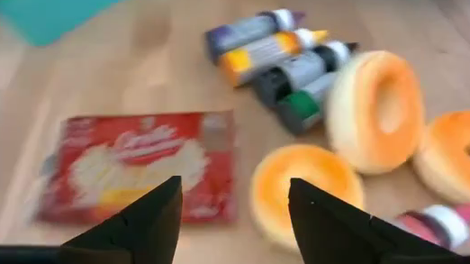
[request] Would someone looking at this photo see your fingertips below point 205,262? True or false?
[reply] false
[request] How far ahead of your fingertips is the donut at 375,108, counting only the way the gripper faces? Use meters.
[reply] 0.117
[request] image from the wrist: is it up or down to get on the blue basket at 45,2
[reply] up
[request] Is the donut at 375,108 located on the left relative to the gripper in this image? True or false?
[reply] false
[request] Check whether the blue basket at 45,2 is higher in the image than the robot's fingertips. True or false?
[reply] true
